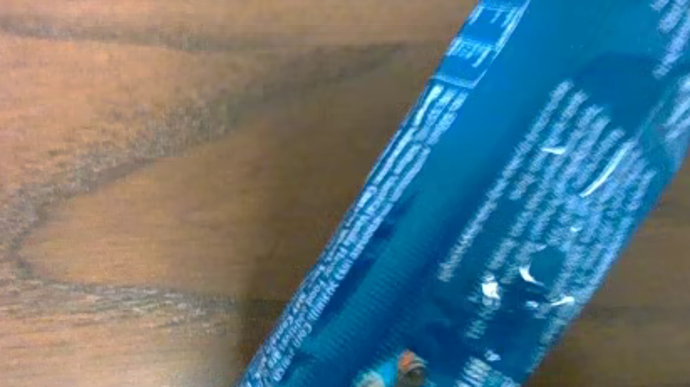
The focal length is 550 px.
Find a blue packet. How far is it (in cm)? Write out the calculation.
Location: (530, 161)
Opposite edges: (359, 197), (558, 336)
Size in pixels = sqrt((558 - 359)**2 + (336 - 197)**2) = 243 px
True size ~ 4.0 cm
Distance from the camera = focal length * true size / size in pixels = 550 * 4.0 / 243 = 9.1 cm
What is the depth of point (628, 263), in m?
0.13
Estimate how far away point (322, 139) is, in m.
0.12
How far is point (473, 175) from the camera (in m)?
0.09
